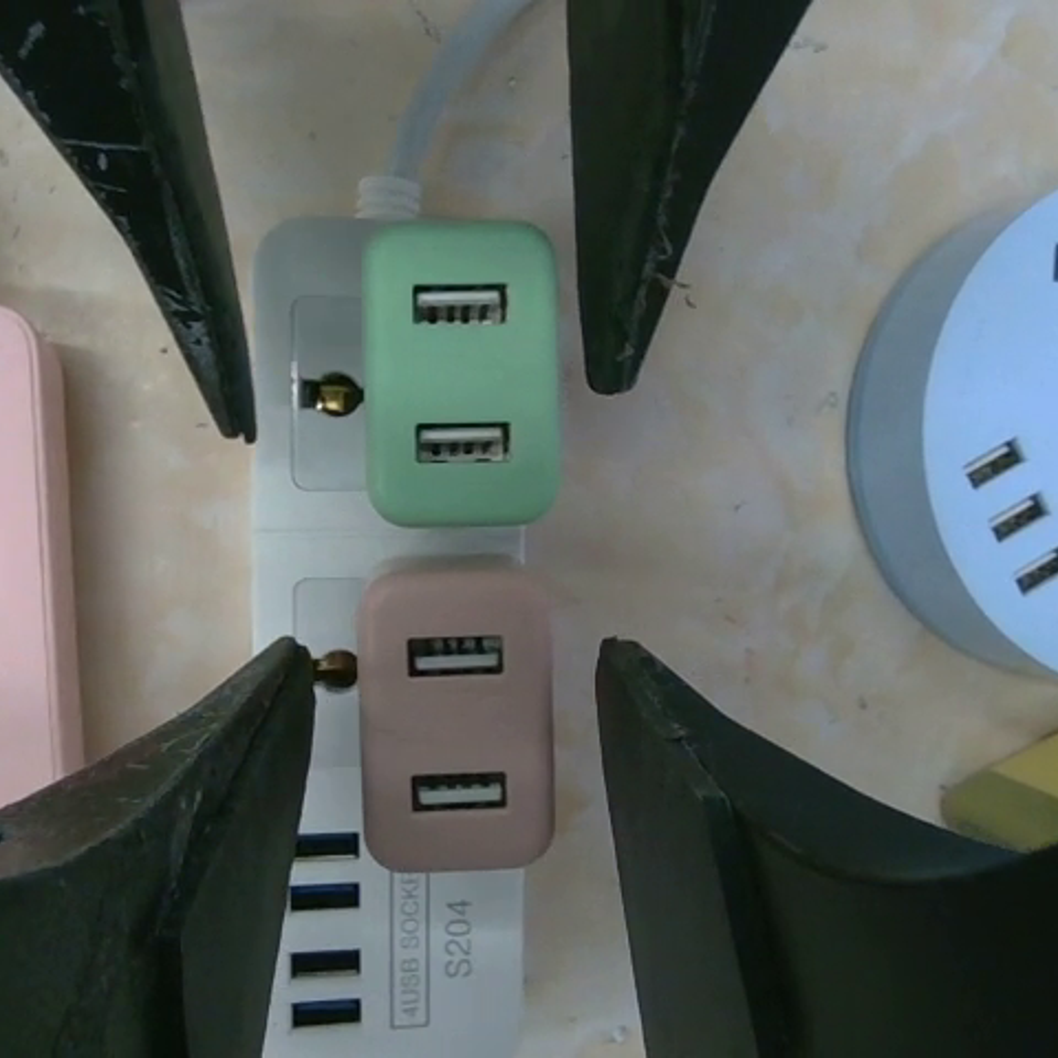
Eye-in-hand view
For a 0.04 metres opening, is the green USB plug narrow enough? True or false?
true

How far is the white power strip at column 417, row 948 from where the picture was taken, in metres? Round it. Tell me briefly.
It's about 0.17 metres away.

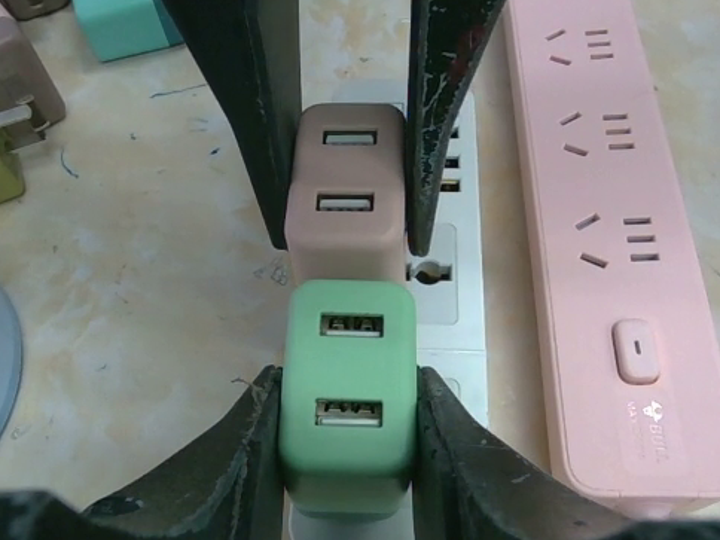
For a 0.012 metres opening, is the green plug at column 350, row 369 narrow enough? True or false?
false

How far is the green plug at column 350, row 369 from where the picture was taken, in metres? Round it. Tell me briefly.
It's about 0.12 metres away.

